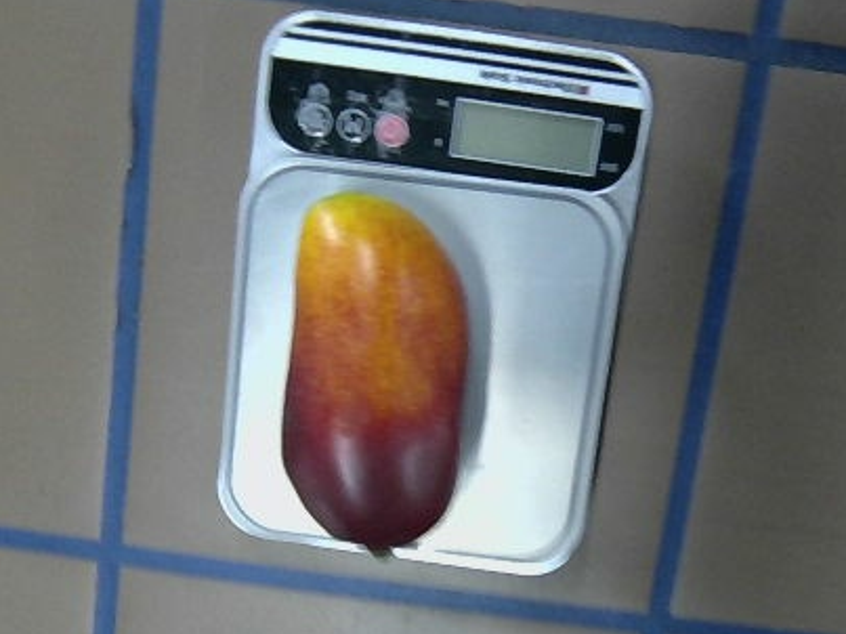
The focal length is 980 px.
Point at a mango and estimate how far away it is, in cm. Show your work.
Position in the image: (374, 395)
Edge pixels: (362, 543), (391, 202)
Apparent size = sqrt((391 - 362)**2 + (543 - 202)**2) = 342 px
Physical size ~ 12.2 cm
Distance from the camera = focal length * physical size / apparent size = 980 * 12.2 / 342 = 35.0 cm
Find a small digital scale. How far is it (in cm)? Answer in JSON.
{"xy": [509, 139], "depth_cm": 36.0}
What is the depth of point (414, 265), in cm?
34.6
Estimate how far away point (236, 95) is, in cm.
38.3
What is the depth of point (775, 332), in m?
0.403
